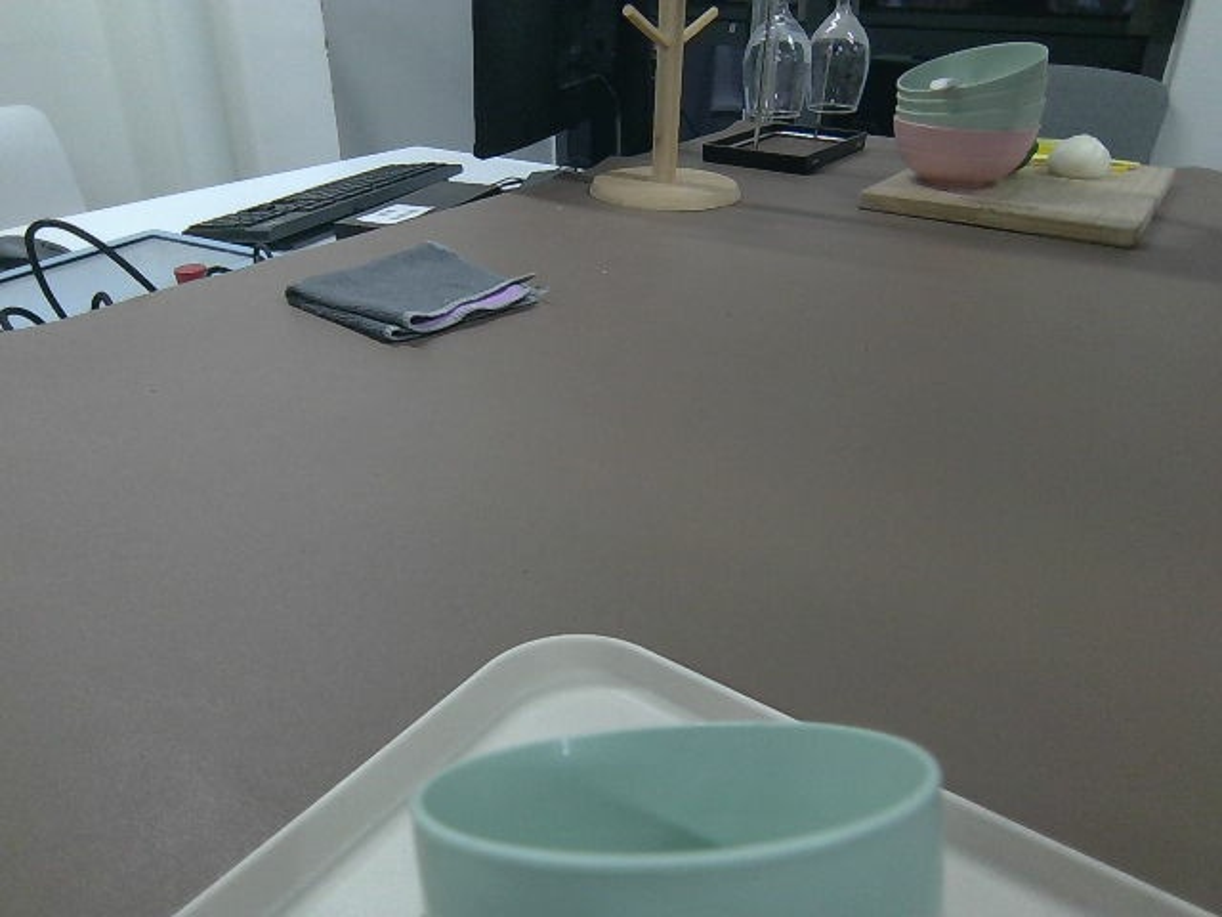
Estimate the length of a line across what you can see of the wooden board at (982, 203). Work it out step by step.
True span ≈ 25.8 cm
Edge pixels: (860, 201), (1156, 206)
Span in pixels = √((1156 - 860)² + (206 - 201)²) = 296 px
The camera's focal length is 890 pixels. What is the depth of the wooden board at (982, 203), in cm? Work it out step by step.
Distance from the camera = focal length × true span / span in pixels = 890 × 25.8 / 296 = 77.6 cm
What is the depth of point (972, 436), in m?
0.431
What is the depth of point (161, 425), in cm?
43.1
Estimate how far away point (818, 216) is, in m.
0.813
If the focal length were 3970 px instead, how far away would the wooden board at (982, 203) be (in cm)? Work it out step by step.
Distance from the camera = focal length × true span / span in pixels = 3970 × 25.8 / 296 = 346.0 cm
